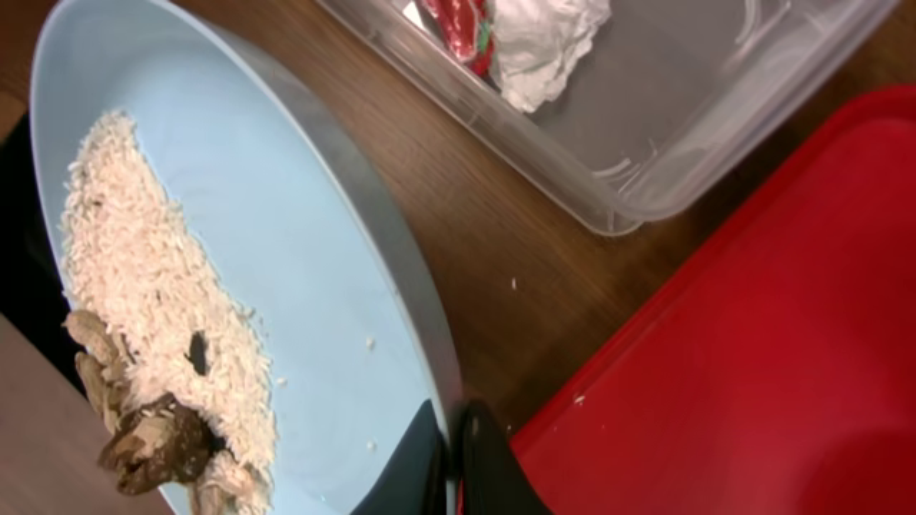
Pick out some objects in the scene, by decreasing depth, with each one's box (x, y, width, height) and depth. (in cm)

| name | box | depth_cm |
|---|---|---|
| clear plastic container | [319, 0, 577, 235] | 27.2 |
| red plastic tray | [512, 87, 404, 428] | 27.1 |
| crumpled white tissue | [491, 0, 120, 113] | 25.5 |

